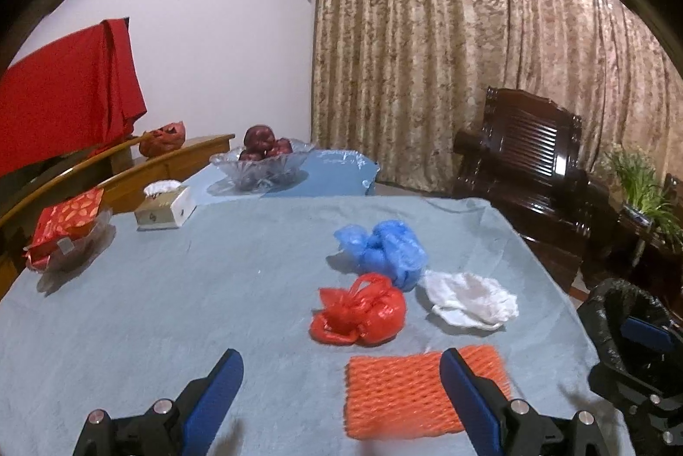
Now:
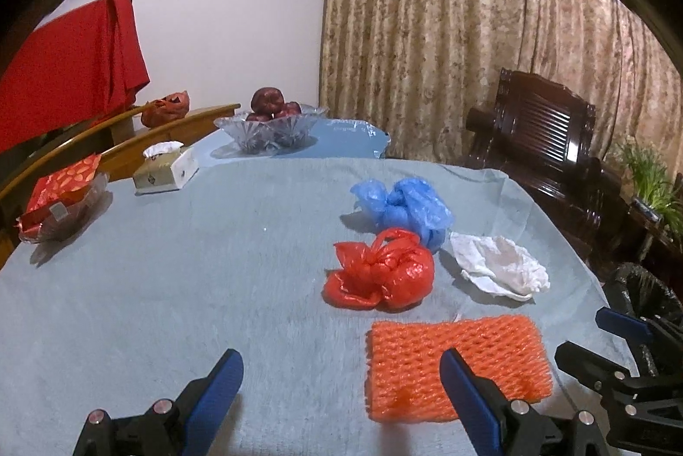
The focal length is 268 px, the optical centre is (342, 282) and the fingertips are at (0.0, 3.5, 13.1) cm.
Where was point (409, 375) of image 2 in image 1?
[379, 400]
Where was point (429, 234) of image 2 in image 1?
[404, 274]
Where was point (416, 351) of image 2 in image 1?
[386, 380]
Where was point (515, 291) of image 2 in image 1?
[484, 322]
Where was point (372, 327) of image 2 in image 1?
[350, 361]
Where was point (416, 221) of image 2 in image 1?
[391, 263]
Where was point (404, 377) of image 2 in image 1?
[375, 402]
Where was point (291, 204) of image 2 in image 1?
[282, 244]
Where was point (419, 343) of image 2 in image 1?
[390, 373]
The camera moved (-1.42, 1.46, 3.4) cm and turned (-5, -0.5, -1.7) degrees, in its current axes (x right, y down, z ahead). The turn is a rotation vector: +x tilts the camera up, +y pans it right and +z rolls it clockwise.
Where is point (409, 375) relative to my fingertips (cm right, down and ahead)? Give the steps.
In image 1: (379, 400)
Lens distortion: small
With the camera's turn undone = (379, 400) rotated by (5, 0.5, 1.7) degrees = (377, 374)
Shift in x = 377 − 409 = -32 px
Pixels from centre = 377 − 342 = 35 px
Depth = (focal length × move right − pixels from centre × move ahead) / shift = (268 × (-1.42) − 35 × 3.4) / (-32) = (-380.56 − 119) / (-32) = -499.56 / (-32) = 15.6 cm
Right of the camera ≈ 4.1 cm
Down from the camera ≈ 5.8 cm
From the fingertips = (right, down, depth) − fingertips = (4.1, 5.8, 15.6) − (0.0, 3.5, 13.1) = (4.1, 2.3, 2.5) cm
Between the fingers? no
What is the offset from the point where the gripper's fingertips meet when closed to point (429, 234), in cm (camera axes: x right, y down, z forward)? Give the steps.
In image 1: (404, 274)
Lens distortion: too large to triangulate
Depth by eye ≈ 24.1 cm
Right of the camera ≈ 8.2 cm
Down from the camera ≈ -4.5 cm
From the fingertips = (right, down, depth) − fingertips = (8.2, -4.5, 24.1) − (0.0, 3.5, 13.1) = (8.2, -8.0, 11.0) cm
Between the fingers? no
